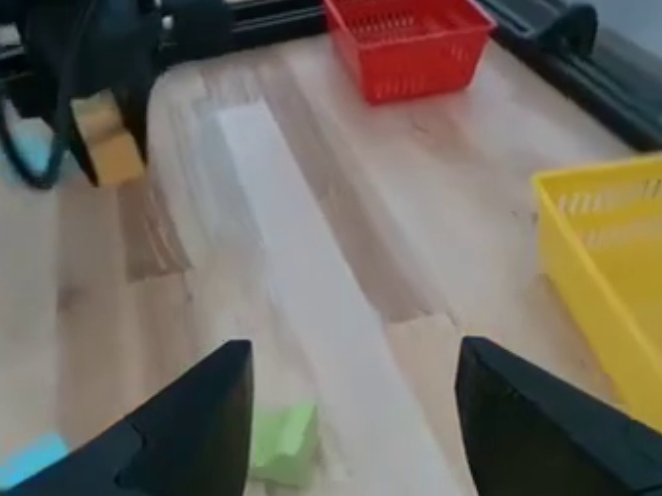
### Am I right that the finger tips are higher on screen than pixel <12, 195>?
No.

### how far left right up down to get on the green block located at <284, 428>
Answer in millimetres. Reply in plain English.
The in-plane displacement between the gripper axis and the green block located at <284, 428> amounts to 16mm left and 109mm down.

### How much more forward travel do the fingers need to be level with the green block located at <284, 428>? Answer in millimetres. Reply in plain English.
The approach-axis offset between the TCP and the green block located at <284, 428> is 134mm.

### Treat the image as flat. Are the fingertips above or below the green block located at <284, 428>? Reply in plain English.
The fingertips appear above the green block located at <284, 428> in the image.

